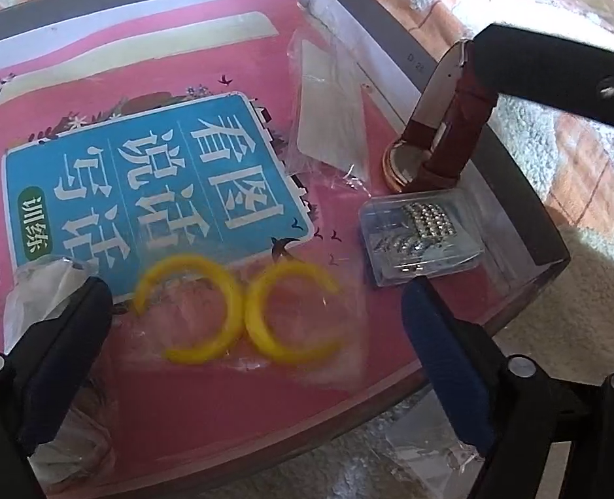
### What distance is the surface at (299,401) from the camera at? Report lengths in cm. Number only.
13.4

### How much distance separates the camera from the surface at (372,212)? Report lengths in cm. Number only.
15.3

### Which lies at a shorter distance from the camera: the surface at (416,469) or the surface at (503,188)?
surface at (416,469)

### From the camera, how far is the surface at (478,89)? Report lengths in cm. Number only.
12.7

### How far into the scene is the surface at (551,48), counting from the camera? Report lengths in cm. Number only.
8.4

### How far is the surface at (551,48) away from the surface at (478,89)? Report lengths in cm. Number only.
4.3

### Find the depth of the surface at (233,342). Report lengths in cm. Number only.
13.3

